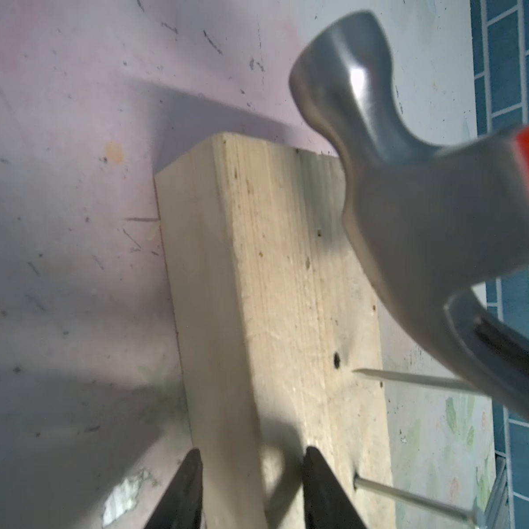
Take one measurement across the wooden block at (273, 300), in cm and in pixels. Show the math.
Real size ≈ 9.7 cm
Edge pixels: (250, 138), (299, 473)
Apparent size = √((299 − 250)² + (473 − 138)²) = 339 px
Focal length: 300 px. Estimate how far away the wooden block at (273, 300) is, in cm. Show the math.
Distance from the camera = focal length × real size / apparent size = 300 × 9.7 / 339 = 8.6 cm
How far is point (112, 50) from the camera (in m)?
0.095
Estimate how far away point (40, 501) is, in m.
0.082
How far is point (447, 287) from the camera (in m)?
0.071
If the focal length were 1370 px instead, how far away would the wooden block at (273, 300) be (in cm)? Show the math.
Distance from the camera = focal length × real size / apparent size = 1370 × 9.7 / 339 = 39.2 cm
